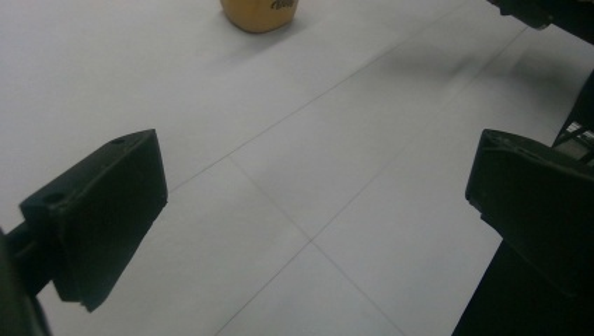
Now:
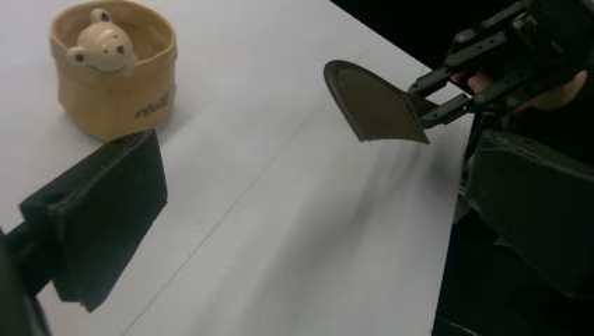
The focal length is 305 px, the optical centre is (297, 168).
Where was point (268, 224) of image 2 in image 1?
[362, 104]
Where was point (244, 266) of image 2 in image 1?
[340, 125]
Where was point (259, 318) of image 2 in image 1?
[350, 160]
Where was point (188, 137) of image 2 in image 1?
[303, 38]
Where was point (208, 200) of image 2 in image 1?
[315, 79]
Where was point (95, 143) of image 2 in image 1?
[239, 31]
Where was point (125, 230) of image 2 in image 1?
on the gripper
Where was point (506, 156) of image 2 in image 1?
on the gripper
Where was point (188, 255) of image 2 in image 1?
[298, 108]
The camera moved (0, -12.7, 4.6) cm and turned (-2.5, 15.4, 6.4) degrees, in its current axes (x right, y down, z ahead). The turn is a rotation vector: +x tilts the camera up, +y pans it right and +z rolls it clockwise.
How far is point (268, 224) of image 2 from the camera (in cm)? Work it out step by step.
Same point in image 1: (362, 104)
Lens distortion: small
Corrected for the turn = (362, 104) rotated by (2.5, -15.4, -6.4) degrees = (271, 89)
Shift in y = 89 - 224 = -135 px
Pixels from centre = 89 - 168 = -79 px
Depth = (focal length * move down - pixels from centre * move ahead) / shift = (305 * (-12.7) - (-79) * 4.6) / (-135) = (-3873.5 - (-363.4)) / (-135) = -3510.1 / (-135) = 26.0 cm
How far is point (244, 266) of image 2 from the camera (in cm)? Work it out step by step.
Same point in image 1: (340, 125)
Lens distortion: small
Corrected for the turn = (340, 125) rotated by (2.5, -15.4, -6.4) degrees = (252, 111)
Shift in y = 111 - 266 = -155 px
Pixels from centre = 111 - 168 = -57 px
Depth = (focal length * move down - pixels from centre * move ahead) / shift = (305 * (-12.7) - (-57) * 4.6) / (-155) = (-3873.5 - (-262.2)) / (-155) = -3611.3 / (-155) = 23.3 cm
